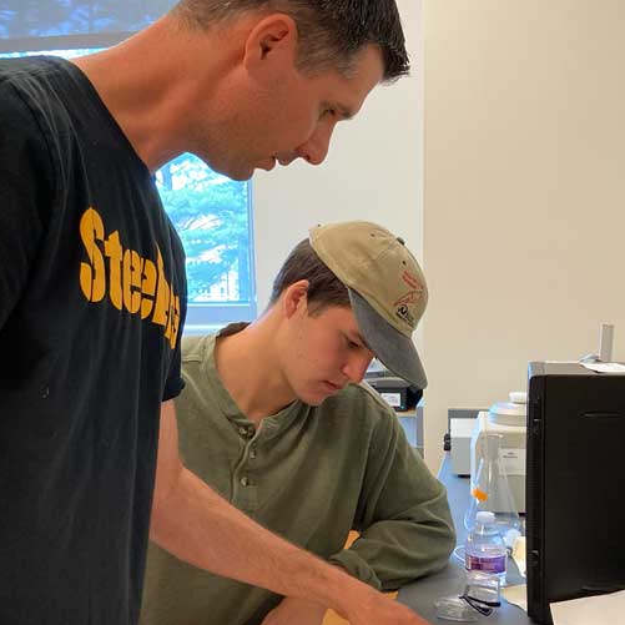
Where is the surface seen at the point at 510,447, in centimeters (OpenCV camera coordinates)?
(40, 27, 185)

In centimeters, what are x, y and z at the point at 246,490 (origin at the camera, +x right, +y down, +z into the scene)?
(-11, 29, 146)

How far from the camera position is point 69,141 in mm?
785

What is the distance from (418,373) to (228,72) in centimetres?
69

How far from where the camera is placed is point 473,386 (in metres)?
2.59

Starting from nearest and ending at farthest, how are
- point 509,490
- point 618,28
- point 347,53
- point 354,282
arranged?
1. point 347,53
2. point 354,282
3. point 509,490
4. point 618,28

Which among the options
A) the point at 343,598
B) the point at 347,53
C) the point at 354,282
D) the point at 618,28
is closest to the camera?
the point at 347,53

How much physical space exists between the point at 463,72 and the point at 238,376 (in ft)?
4.45

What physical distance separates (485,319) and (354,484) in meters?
1.15

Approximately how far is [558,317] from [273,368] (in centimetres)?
125

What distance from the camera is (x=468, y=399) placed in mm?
2591

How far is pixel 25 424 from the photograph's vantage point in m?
0.74

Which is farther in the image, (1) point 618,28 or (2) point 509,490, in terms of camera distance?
(1) point 618,28

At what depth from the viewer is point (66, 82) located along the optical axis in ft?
2.79

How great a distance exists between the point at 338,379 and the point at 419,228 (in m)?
1.88

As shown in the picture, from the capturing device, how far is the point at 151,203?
0.97 m

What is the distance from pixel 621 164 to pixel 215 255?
1686mm

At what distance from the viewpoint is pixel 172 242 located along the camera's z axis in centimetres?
107

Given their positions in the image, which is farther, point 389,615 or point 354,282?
point 354,282

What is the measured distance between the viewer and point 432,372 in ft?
8.53

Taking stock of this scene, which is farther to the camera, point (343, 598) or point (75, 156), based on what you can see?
point (343, 598)

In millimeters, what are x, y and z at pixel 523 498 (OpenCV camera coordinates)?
(417, 367, 1784)

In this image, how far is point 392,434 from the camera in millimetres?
1554
